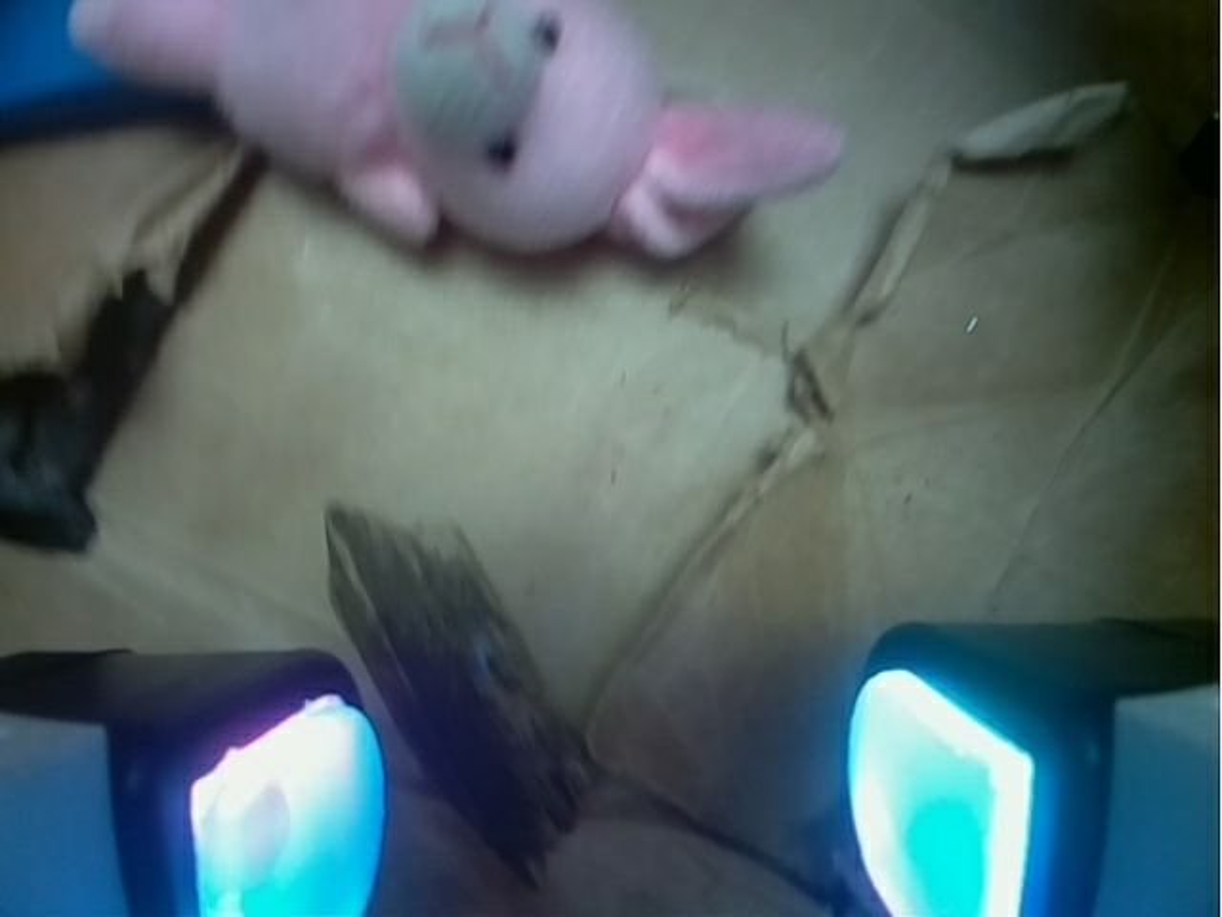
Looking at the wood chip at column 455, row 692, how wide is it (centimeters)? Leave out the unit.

2.7

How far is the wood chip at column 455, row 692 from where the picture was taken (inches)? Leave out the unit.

4.4

